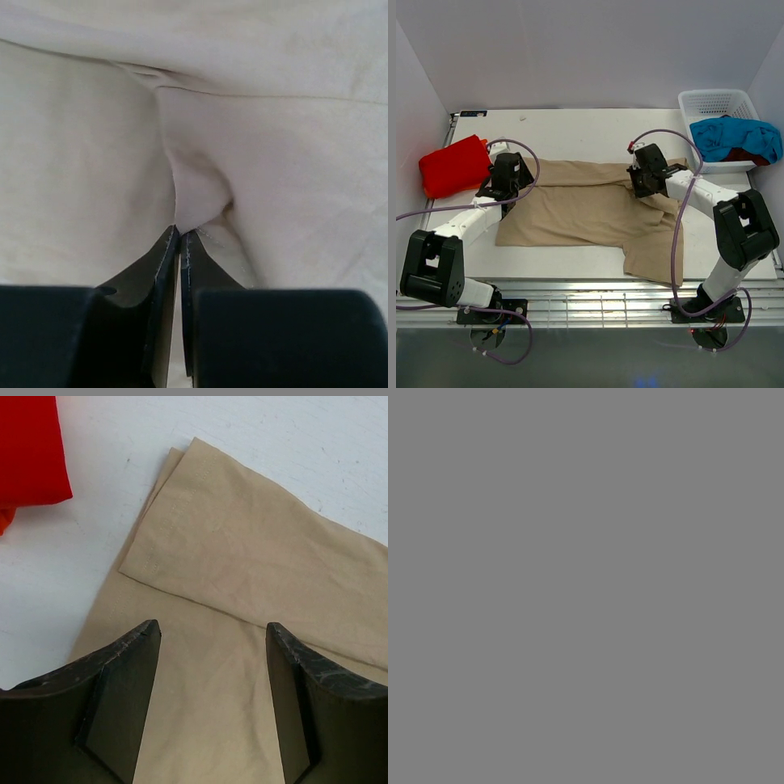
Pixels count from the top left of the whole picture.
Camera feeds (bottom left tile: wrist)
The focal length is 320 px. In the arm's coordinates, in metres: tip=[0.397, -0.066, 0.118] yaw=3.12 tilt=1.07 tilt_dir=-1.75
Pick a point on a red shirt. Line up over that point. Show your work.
Red shirt: pixel (15, 444)
Spot straight below the gripper: (181, 635)
Gap right in the picture ≈ -0.107 m
Gap up in the picture ≈ 0.107 m
Picture right, in the arm's axes = (cos(yaw), sin(yaw)) = (cos(3.12), sin(3.12)) = (-1.000, 0.022)
Picture up, in the arm's axes = (-sin(yaw), cos(yaw)) = (-0.022, -1.000)
Move = gap right × picture right + gap up × picture up = -0.107 × (-1.000, 0.022) + 0.107 × (-0.022, -1.000) = (0.105, -0.109) m
Target = tip + move = (0.397, -0.066) + (0.105, -0.109) = (0.502, -0.175) m
Distance to move = √(0.105² + (-0.109)²) = 0.151 m
Already lined up (within 0.02 m)? 0.151 ≥ 0.02, so no
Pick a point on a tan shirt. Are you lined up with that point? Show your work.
Tan shirt: pixel (293, 558)
Spot straight below the gripper: (181, 635)
Gap right in the picture ≈ 0.094 m
Gap up in the picture ≈ 0.066 m
Picture right, in the arm's axes = (cos(yaw), sin(yaw)) = (cos(3.12), sin(3.12)) = (-1.000, 0.022)
Picture up, in the arm's axes = (-sin(yaw), cos(yaw)) = (-0.022, -1.000)
Move = gap right × picture right + gap up × picture up = 0.094 × (-1.000, 0.022) + 0.066 × (-0.022, -1.000) = (-0.095, -0.064) m
Target = tip + move = (0.397, -0.066) + (-0.095, -0.064) = (0.302, -0.130) m
Distance to move = √((-0.095)² + (-0.064)²) = 0.115 m
Lined up (within 0.02 m)? 0.115 ≥ 0.02, so no
